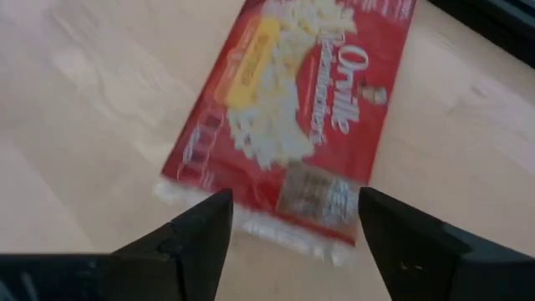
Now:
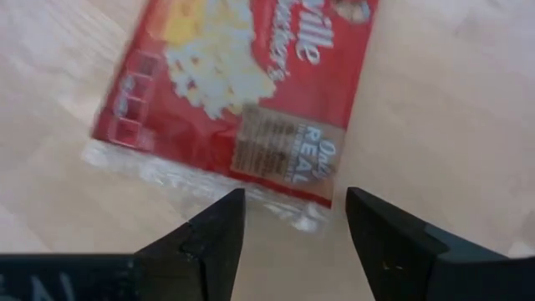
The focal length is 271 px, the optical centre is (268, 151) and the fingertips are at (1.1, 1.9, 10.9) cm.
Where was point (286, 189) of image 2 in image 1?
[318, 229]
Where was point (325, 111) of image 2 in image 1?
[352, 170]
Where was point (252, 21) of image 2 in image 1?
[297, 95]
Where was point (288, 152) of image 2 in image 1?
[322, 199]
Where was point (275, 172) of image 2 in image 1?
[311, 215]
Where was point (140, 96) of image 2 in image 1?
[205, 146]
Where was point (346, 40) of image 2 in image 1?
[369, 116]
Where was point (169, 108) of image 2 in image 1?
[227, 157]
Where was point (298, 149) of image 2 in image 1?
[330, 197]
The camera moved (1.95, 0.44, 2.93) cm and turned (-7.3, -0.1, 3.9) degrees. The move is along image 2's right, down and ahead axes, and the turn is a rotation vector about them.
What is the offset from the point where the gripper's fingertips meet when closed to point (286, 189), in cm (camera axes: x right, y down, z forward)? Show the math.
Match in image 1: (318, 229)
Lens distortion: small
Without the rotation = (318, 229) rotated by (7.3, 0.1, -3.9) degrees = (321, 189)
Disparity in x = 321 − 286 = 35 px
Pixels from centre = 321 − 268 = 53 px
Depth = (focal length × move right − pixels from centre × move ahead) ÷ disparity = (271 × 1.95 − 53 × 2.93) ÷ 35 = (528.45 − 155.29) ÷ 35 = 373.16 ÷ 35 = 10.7 cm
Right of the camera = (x − centre x) × depth ÷ focal length = (286 − 268) × 10.7 ÷ 271 = 0.7 cm
Down from the camera = (y − centre y) × depth ÷ focal length = (189 − 151) × 10.7 ÷ 271 = 1.5 cm
From the fingertips = (right, down, depth) − fingertips = (0.7, 1.5, 10.7) − (1.1, 1.9, 10.9) = (-0.4, -0.4, -0.2) cm
Between the fingers? yes
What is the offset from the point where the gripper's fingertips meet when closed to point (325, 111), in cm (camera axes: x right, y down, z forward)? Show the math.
Match in image 1: (352, 170)
Lens distortion: small
Without the rotation = (352, 170) rotated by (7.3, 0.1, -3.9) degrees = (352, 130)
Disparity in x = 352 − 325 = 27 px
Pixels from centre = 352 − 268 = 84 px
Depth = (focal length × move right − pixels from centre × move ahead) ÷ disparity = (271 × 1.95 − 84 × 2.93) ÷ 27 = (528.45 − 246.12) ÷ 27 = 282.33 ÷ 27 = 10.5 cm
Right of the camera = (x − centre x) × depth ÷ focal length = (325 − 268) × 10.5 ÷ 271 = 2.2 cm
Down from the camera = (y − centre y) × depth ÷ focal length = (111 − 151) × 10.5 ÷ 271 = -1.5 cm
From the fingertips = (right, down, depth) − fingertips = (2.2, -1.5, 10.5) − (1.1, 1.9, 10.9) = (1.1, -3.4, -0.4) cm
Between the fingers? no
